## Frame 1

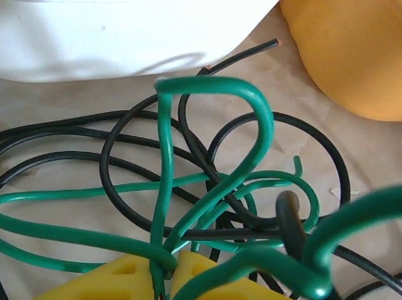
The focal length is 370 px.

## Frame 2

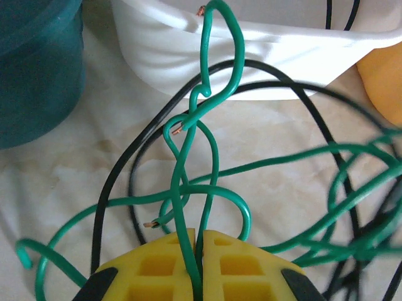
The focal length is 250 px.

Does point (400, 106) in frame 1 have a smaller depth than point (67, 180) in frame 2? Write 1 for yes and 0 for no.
0

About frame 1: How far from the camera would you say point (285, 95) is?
19.1 cm

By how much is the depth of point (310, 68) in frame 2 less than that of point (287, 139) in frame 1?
5.7 cm

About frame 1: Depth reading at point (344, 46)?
17.5 cm

